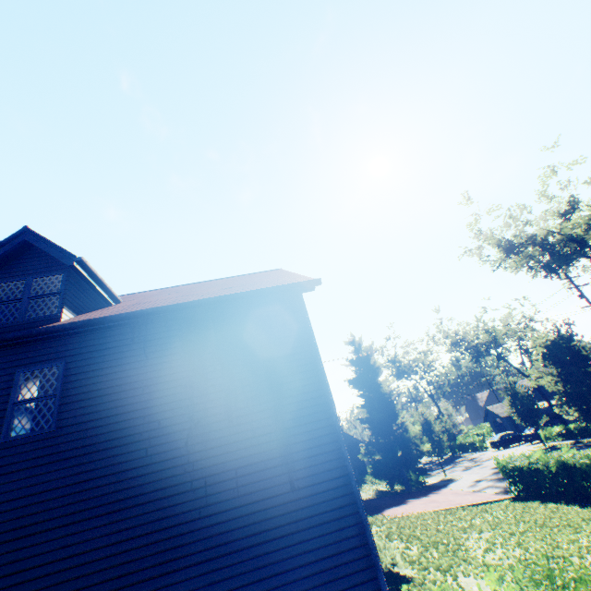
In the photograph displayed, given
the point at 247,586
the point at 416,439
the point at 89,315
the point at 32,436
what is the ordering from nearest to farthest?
the point at 247,586 < the point at 32,436 < the point at 89,315 < the point at 416,439

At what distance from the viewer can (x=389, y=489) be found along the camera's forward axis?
2620 centimetres

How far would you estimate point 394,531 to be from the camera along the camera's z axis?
927 centimetres

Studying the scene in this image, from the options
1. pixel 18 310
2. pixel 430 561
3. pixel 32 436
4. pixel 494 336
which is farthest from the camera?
pixel 494 336

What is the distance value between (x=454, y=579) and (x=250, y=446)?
15.6 feet

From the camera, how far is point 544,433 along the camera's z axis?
3170 centimetres

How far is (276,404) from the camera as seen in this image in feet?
22.7

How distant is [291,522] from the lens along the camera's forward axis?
5.79m

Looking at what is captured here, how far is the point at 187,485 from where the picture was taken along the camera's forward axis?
6020 mm

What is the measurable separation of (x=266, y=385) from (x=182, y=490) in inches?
104

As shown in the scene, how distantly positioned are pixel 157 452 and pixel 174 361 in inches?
78.1

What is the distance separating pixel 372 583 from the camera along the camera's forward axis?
5391mm

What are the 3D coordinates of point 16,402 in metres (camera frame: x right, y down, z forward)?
(-6.26, 2.39, 6.62)

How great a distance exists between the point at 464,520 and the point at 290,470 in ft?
33.2

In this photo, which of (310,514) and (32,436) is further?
(32,436)

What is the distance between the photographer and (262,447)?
21.1 ft

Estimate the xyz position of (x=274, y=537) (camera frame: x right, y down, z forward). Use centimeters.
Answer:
(-40, 464, 566)

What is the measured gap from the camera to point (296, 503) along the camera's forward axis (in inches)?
234

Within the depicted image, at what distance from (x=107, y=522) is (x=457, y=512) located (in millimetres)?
14481

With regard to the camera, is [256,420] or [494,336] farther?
[494,336]

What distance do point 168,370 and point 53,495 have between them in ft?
9.93

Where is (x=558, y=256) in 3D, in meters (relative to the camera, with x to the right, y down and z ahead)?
(21.46, -3.21, 24.14)
